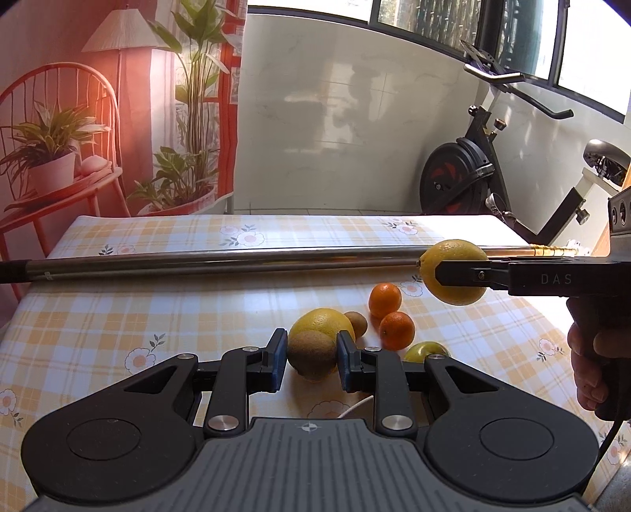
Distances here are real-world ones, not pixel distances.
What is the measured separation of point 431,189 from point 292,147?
724 millimetres

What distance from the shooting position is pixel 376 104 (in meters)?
1.278

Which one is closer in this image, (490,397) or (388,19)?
(490,397)

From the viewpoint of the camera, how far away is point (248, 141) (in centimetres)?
125.4

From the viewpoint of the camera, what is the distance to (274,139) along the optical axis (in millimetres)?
1281

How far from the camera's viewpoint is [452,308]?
1.125ft

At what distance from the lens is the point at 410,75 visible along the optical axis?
119.4 centimetres

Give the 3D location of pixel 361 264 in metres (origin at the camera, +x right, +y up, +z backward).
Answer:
(0.065, 0.003, -0.375)

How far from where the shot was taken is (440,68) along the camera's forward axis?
46.38 inches

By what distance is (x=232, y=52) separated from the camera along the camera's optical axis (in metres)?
0.821

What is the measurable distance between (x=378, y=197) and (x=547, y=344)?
1406mm

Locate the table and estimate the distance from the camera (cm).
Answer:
[99,315], 25.8 cm

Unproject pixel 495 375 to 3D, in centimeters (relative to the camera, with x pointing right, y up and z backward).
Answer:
(20.4, -12.0, -26.1)

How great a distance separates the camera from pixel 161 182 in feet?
2.814

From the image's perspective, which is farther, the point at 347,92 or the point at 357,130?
the point at 357,130

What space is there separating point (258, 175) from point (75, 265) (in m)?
1.181

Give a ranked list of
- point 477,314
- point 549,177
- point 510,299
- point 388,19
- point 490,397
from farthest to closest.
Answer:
point 388,19
point 549,177
point 510,299
point 477,314
point 490,397

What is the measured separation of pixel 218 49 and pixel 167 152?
398mm
